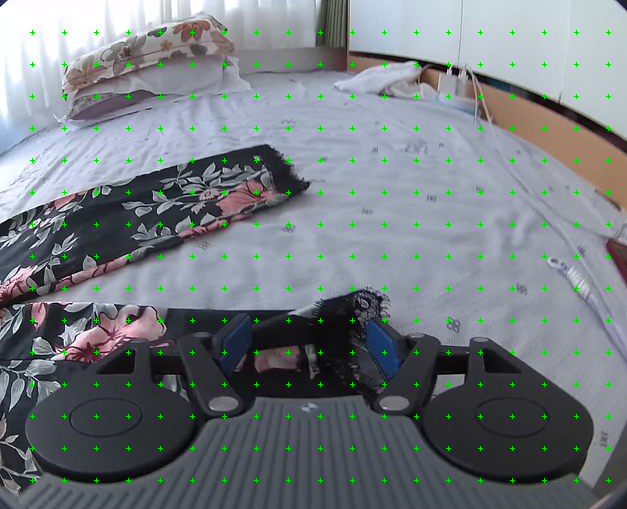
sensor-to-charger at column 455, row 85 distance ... 671 mm
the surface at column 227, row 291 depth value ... 219 mm
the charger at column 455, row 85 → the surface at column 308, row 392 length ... 864 mm
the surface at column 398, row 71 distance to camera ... 833 mm
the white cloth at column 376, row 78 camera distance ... 811 mm
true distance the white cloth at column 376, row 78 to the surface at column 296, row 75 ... 587 mm
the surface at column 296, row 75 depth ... 1239 mm
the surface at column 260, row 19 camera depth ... 1181 mm
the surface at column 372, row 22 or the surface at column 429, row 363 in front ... The surface at column 429, row 363
